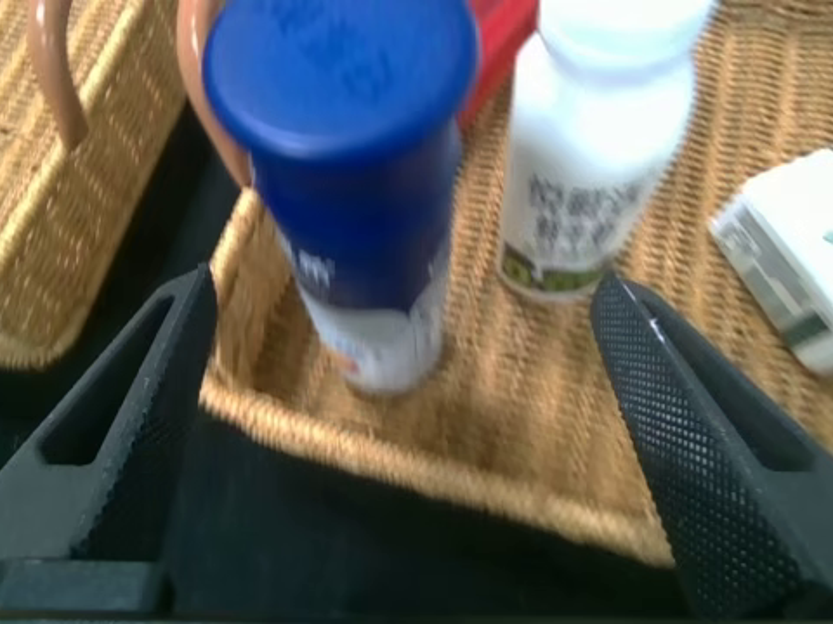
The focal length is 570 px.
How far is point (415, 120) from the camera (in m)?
0.096
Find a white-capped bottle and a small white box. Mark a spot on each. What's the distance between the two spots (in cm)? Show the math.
White-capped bottle: at (590, 158), depth ≈ 16.3 cm
Small white box: at (823, 260), depth ≈ 21.9 cm
Gap in the image plane ≈ 11.7 cm
Depth gap = 21.9 - 16.3 = 5.6 cm
Distance = √(gap in the image plane² + depth gap²) = √(11.7² + 5.6²) = 13.0 cm
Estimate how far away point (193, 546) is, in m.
0.238
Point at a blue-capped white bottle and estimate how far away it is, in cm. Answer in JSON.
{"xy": [328, 158], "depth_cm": 9.6}
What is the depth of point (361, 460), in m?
0.183
